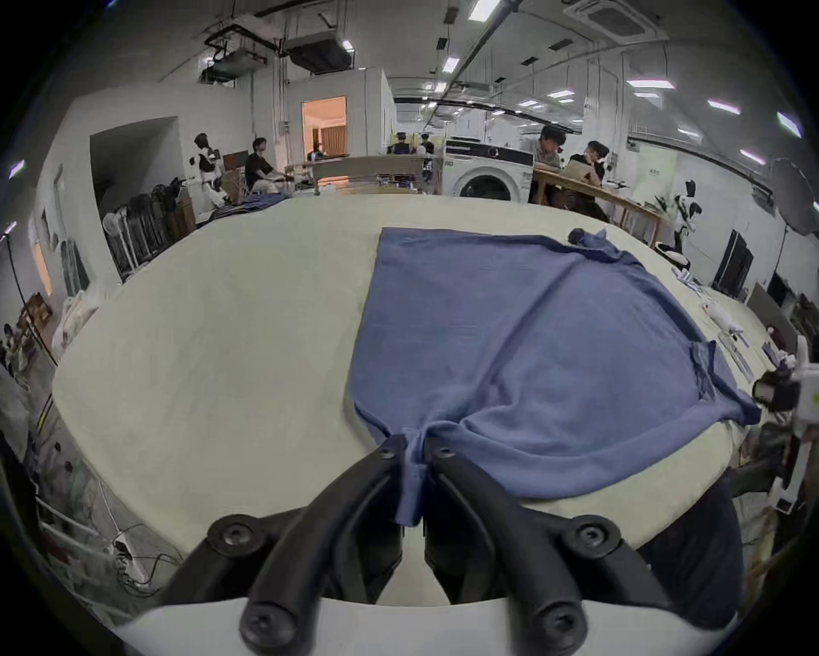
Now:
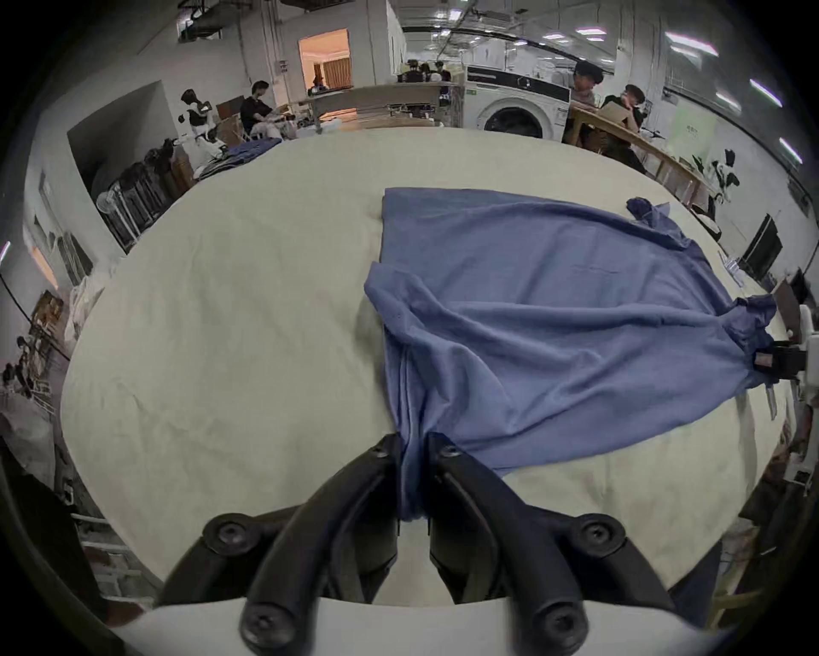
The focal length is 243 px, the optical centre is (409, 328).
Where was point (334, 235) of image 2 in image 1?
[340, 258]
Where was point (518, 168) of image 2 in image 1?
[479, 221]
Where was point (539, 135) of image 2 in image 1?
[507, 198]
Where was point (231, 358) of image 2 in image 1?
[260, 319]
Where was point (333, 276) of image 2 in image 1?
[340, 277]
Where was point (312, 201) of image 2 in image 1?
[321, 238]
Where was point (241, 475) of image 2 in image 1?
[257, 386]
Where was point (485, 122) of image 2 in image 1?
[460, 189]
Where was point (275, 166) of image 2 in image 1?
[286, 215]
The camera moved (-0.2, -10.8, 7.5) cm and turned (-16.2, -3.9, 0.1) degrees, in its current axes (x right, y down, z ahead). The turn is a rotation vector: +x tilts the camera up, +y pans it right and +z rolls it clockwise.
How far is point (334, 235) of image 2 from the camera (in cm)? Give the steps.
Match in image 1: (340, 258)
Lens distortion: small
Without the rotation = (340, 258) rotated by (16.2, 3.9, -0.1) degrees = (349, 177)
Shift in y = 177 − 235 = -58 px
Pixels from centre = 177 − 328 = -151 px
Depth = (focal length × move down − pixels from centre × move ahead) / shift = (243 × (-10.8) − (-151) × 7.5) / (-58) = (-2624.4 − (-1132.5)) / (-58) = -1491.9 / (-58) = 25.7 cm
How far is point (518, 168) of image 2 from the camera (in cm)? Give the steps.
Match in image 1: (479, 221)
Lens distortion: too large to triangulate
Estimated depth ≈ 39.7 cm
